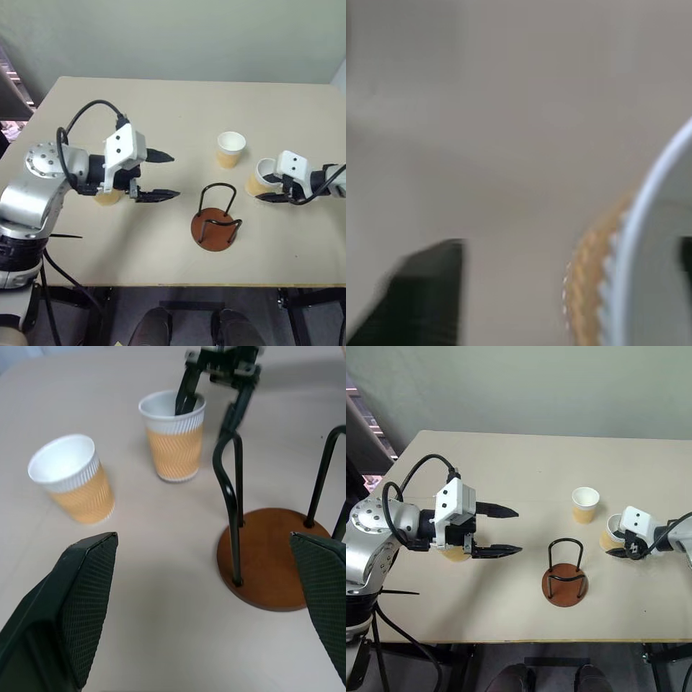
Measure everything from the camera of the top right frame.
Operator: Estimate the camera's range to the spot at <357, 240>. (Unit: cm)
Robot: About 15.6 cm from the camera.
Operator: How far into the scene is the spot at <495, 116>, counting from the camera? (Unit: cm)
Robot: It's 17.7 cm away.
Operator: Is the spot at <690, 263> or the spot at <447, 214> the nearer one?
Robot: The nearer one is the spot at <690, 263>.
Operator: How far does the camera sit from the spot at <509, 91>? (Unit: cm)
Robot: Roughly 18.2 cm.
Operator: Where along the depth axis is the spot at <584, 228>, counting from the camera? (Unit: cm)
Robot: Its depth is about 16.7 cm.
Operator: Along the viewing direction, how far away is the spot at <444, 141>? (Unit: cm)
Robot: Somewhere near 17.1 cm.
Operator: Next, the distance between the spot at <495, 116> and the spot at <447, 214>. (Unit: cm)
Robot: They're about 3.7 cm apart.
